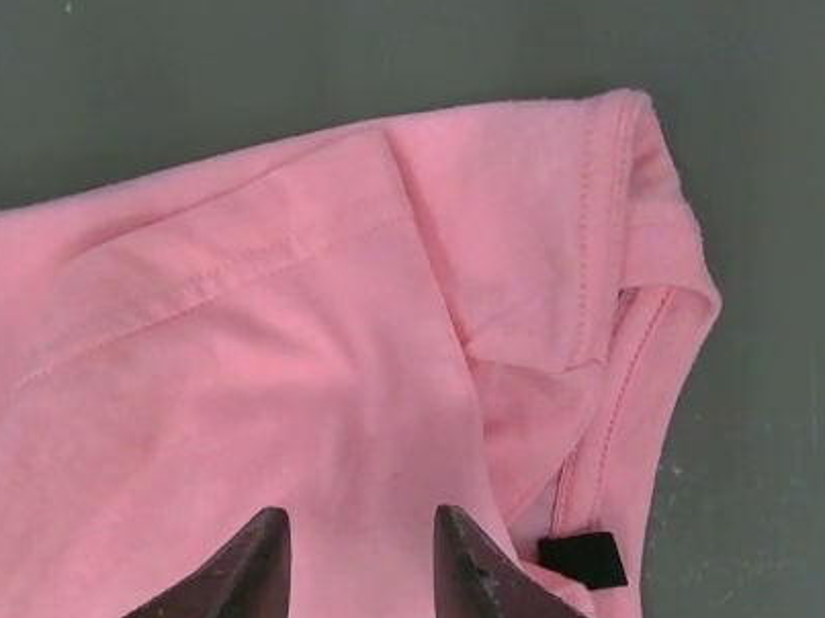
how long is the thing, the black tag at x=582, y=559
0.7 in
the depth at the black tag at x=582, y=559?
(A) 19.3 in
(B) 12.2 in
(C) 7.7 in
(C) 7.7 in
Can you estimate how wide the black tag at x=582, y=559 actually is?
0.5 in
